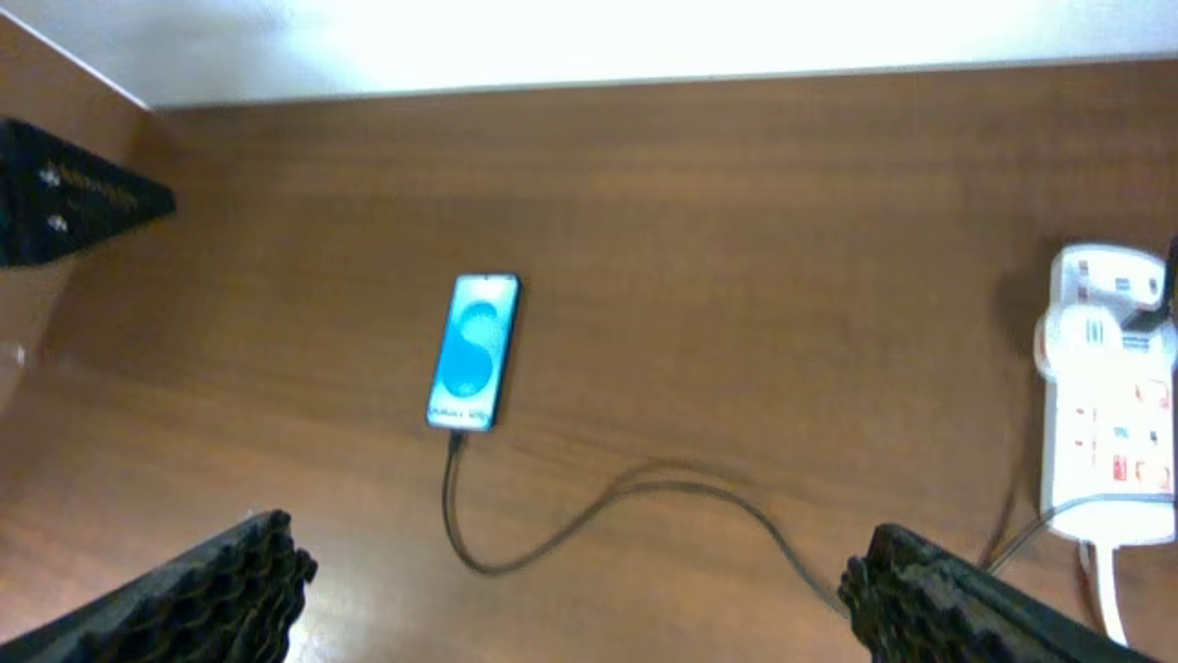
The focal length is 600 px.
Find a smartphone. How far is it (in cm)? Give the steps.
Position in the image: (475, 341)
Edge pixels: (457, 427), (490, 274)
Size in pixels = sqrt((490 - 457)^2 + (427 - 274)^2) = 157 px
True size: about 15.9 cm
Depth = focal length * true size / size in pixels = 600 * 15.9 / 157 = 60.8 cm
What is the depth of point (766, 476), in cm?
48.1
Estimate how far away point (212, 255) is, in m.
0.789
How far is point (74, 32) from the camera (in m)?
0.810
